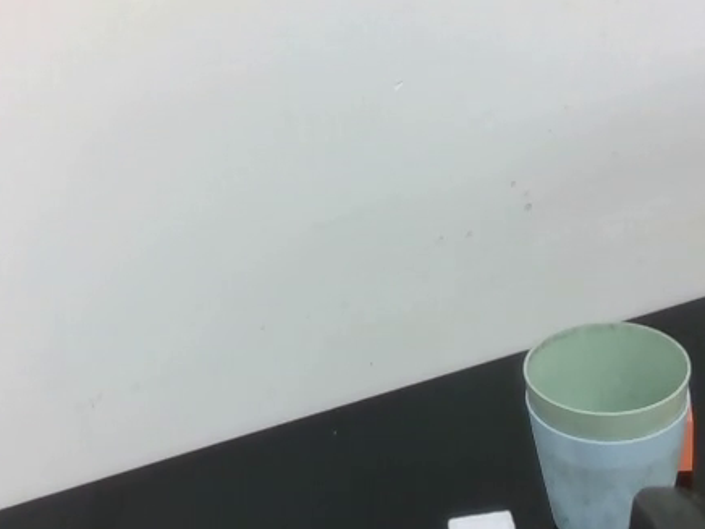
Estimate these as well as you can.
The scene depth at the spot at (59, 372) is 61.1 cm.
The estimated distance from the spot at (392, 71) to the spot at (59, 372) is 27.7 cm.
The spot at (275, 23) lies at roughly 55.9 cm from the camera.
